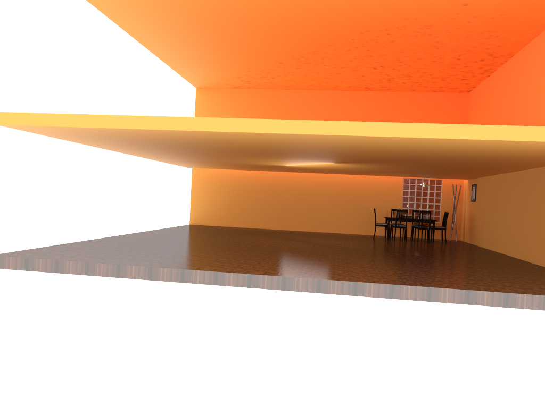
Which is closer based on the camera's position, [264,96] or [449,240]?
[449,240]

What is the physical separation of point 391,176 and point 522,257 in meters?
5.22

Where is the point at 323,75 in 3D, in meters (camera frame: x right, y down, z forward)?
(1.33, -3.34, 12.23)

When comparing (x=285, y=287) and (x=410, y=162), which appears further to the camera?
(x=410, y=162)

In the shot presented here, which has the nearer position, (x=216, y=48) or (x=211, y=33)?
(x=211, y=33)

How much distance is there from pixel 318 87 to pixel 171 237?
253 inches

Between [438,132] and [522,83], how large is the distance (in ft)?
17.4

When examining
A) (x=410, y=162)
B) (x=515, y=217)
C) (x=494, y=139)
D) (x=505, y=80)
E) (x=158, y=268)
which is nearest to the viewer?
(x=494, y=139)

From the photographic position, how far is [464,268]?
7.32 meters

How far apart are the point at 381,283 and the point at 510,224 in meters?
5.49

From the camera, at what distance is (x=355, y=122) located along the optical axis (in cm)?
553

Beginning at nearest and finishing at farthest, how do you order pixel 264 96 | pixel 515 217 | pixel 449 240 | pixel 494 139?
pixel 494 139 → pixel 515 217 → pixel 449 240 → pixel 264 96

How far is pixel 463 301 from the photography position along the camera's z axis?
17.6ft

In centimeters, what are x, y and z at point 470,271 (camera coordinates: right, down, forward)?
(292, 100, 698)

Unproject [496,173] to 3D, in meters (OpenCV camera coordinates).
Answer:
(4.86, -0.66, 10.22)

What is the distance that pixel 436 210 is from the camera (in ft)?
44.4

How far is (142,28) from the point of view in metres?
9.44

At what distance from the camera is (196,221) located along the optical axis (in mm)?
14474

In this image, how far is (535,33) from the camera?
28.4 ft

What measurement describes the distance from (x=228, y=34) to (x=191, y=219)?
6.51m

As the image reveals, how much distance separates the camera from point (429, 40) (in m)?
9.29

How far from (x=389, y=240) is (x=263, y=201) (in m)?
4.06

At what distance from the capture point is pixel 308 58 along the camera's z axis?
10830mm
